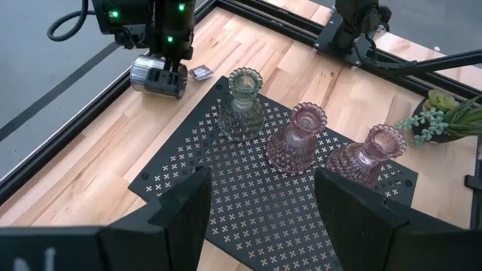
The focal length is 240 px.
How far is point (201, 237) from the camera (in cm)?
8.8
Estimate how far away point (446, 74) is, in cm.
62.5
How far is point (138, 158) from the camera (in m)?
0.460
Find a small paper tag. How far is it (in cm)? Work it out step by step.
Pixel: (200, 73)
Endpoints: (192, 76), (210, 69)
Size in the image = sqrt((210 - 192)^2 + (76 - 69)^2) = 19 px
Physical size ≈ 4.4 cm
Distance from the camera = focal length * physical size / size in the image = 240 * 4.4 / 19 = 55.6 cm
